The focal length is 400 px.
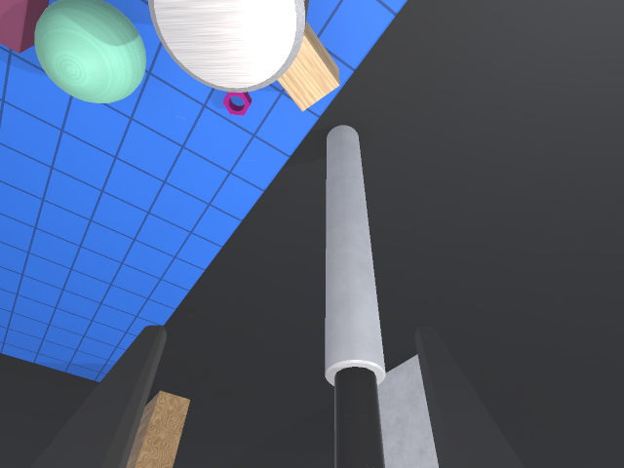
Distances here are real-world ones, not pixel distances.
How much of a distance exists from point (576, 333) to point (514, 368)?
0.338 m

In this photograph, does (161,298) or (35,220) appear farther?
(161,298)

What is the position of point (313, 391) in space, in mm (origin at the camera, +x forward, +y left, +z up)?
(2126, -8, -847)

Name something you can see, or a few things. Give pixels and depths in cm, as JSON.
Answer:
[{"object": "ball", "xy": [90, 50], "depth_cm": 24.3}, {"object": "nut", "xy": [236, 108], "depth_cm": 32.5}, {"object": "block", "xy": [310, 72], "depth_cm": 27.5}]

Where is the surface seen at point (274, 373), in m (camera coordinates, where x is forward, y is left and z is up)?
(2.012, 0.191, -0.712)

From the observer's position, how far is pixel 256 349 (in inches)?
73.34

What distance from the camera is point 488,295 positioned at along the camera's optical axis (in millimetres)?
1549

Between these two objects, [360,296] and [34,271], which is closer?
[34,271]

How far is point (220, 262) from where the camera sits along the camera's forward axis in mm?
1469

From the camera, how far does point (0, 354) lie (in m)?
1.966

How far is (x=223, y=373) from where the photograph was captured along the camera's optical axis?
2028 mm

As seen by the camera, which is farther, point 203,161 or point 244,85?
point 203,161

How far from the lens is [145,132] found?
348 millimetres

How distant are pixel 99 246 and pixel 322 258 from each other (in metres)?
1.033

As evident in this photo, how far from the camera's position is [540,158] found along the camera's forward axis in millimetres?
1133

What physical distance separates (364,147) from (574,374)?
1671mm

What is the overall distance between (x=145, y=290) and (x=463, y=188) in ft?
3.296

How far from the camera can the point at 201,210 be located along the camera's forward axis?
1.332 feet
